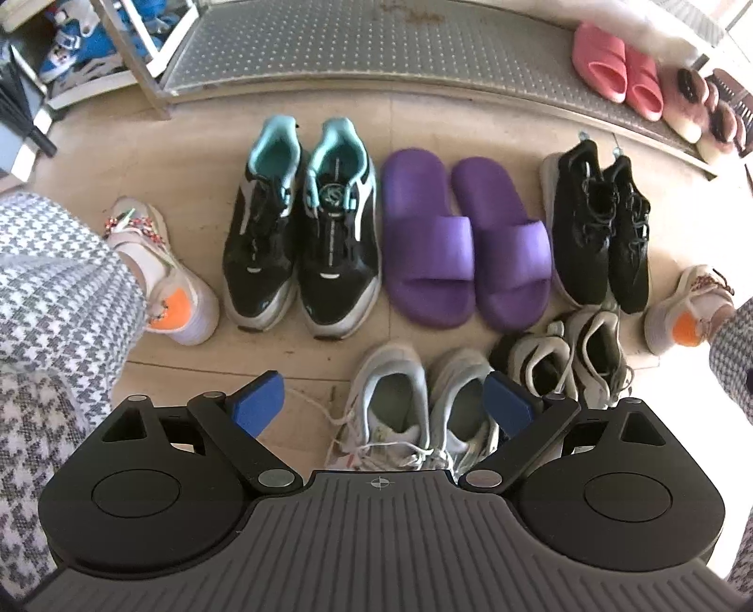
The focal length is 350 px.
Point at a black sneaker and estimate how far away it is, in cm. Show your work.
Location: (341, 260)
Opposite edges: (305, 228), (375, 228)
Size in the image = 375 - 305 = 70 px
Real size ~ 8.2 cm
Distance from the camera = focal length * real size / size in the image = 350 * 8.2 / 70 = 41.0 cm
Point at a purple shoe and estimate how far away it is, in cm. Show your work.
Location: (427, 245)
Opposite edges: (383, 239), (472, 237)
Size in the image = sqrt((472 - 383)**2 + (239 - 237)**2) = 89 px
Real size ~ 10.8 cm
Distance from the camera = focal length * real size / size in the image = 350 * 10.8 / 89 = 42.5 cm
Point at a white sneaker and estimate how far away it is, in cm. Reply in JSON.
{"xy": [382, 434], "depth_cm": 33.1}
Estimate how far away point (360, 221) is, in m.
0.392
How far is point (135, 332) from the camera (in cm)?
23.4
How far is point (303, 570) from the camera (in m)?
0.039
